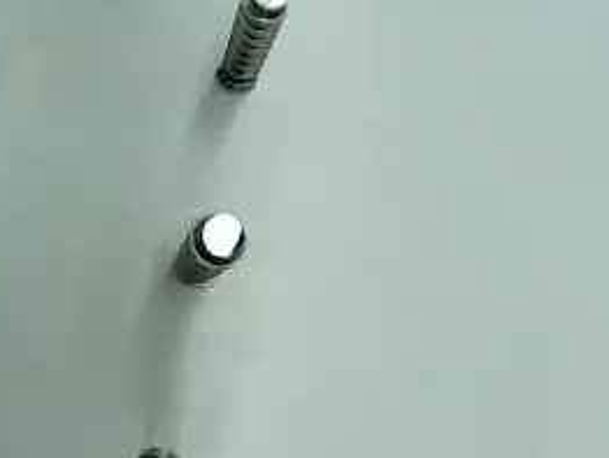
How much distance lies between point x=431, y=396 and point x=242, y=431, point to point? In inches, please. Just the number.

3.4

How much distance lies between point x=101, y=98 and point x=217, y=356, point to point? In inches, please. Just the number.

4.5

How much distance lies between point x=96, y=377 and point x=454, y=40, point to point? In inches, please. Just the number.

9.7

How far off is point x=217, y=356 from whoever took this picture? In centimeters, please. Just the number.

17.7

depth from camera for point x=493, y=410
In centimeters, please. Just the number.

21.5

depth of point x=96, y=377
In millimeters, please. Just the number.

161

